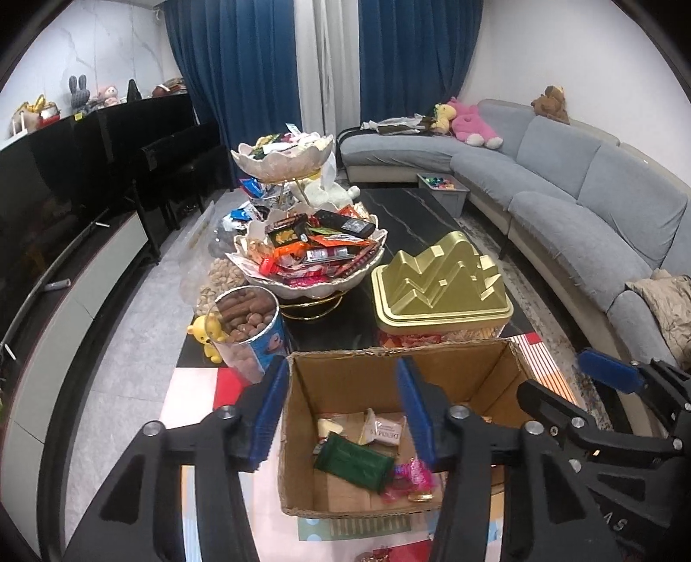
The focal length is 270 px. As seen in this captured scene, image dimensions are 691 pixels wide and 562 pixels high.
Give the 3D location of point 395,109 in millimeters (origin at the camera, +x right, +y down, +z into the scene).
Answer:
(500, -1746, 2039)

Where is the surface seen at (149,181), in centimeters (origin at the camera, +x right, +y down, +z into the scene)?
(-120.4, -69.9, 122.6)

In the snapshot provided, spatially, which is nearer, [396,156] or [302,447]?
[302,447]

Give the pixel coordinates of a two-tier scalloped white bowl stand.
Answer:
[311,277]

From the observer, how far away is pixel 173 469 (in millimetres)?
59

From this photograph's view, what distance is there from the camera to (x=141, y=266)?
134.3cm

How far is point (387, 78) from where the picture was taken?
1833 mm

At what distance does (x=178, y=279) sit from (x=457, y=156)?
190.3 centimetres

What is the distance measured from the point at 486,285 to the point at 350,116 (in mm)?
2396

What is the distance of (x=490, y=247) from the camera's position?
133.7 centimetres

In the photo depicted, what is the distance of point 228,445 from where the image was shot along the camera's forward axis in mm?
67

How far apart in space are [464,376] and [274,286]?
0.283 metres

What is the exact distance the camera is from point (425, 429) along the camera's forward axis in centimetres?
7.7

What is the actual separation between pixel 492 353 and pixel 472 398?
0.354ft

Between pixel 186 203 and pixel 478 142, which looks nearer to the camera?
pixel 478 142

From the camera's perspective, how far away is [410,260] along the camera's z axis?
338 mm

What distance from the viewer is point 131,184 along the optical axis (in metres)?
1.089

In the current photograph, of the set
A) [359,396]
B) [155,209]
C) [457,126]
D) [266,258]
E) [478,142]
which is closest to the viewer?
[359,396]
